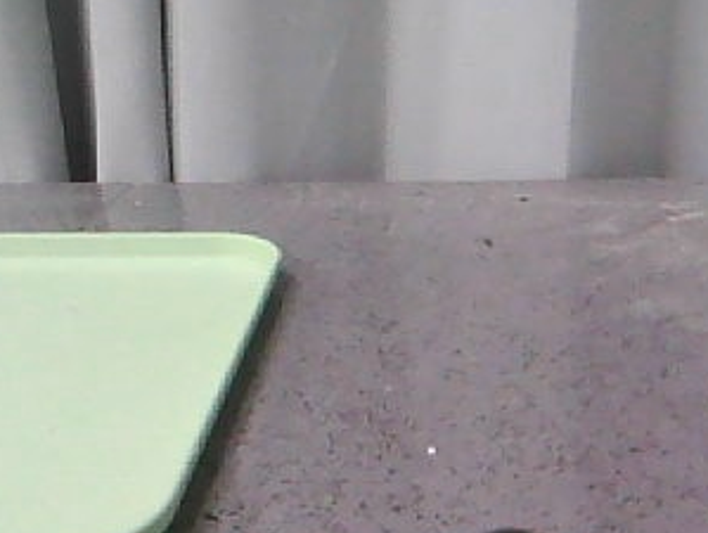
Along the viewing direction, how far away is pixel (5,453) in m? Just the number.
0.382

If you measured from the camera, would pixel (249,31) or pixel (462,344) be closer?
pixel (462,344)

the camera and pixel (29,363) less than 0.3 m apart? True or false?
false

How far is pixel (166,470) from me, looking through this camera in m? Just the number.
0.362

